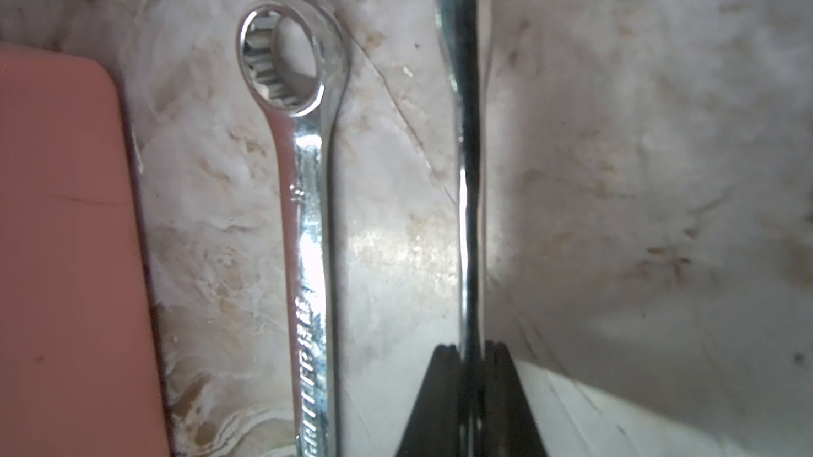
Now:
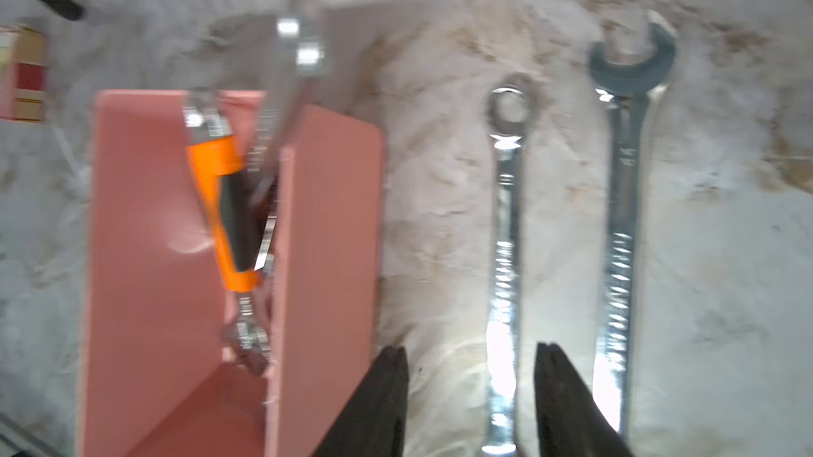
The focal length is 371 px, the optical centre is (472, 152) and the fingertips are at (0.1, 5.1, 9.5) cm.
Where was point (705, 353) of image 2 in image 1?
out of view
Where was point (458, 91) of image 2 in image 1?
[216, 2]
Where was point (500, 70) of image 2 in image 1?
out of view
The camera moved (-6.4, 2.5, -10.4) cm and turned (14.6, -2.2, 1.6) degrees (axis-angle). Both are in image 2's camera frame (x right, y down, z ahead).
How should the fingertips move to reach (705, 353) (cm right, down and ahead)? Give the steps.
In image 1: out of view, so can't triangulate
Estimated depth ≈ 17.5 cm
Right of the camera ≈ 11.1 cm
Down from the camera ≈ 8.8 cm
From the fingertips = (right, down, depth) − fingertips = (11.1, 8.8, 17.5) − (0.1, 5.1, 9.5) = (11.0, 3.7, 8.0) cm
Would closing now pinch that exact spot? no
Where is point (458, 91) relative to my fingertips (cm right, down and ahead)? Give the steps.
In image 1: (216, 2)
Lens distortion: small
Without the rotation = (216, 2) rotated by (-14.6, 2.2, -1.6) degrees = (249, 112)
Shift in x = 249 − 458 = -209 px
Pixels from centre = 249 − 472 = -223 px
Depth = (focal length × move right − pixels from centre × move ahead) / shift = (371 × (-6.4) − (-223) × (-10.4)) / (-209) = (-2374.4 − 2319.2) / (-209) = -4693.6 / (-209) = 22.5 cm
Right of the camera ≈ -0.8 cm
Down from the camera ≈ -3.5 cm
From the fingertips = (right, down, depth) − fingertips = (-0.8, -3.5, 22.5) − (0.1, 5.1, 9.5) = (-0.9, -8.6, 13.0) cm
Would closing now pinch that exact spot? no
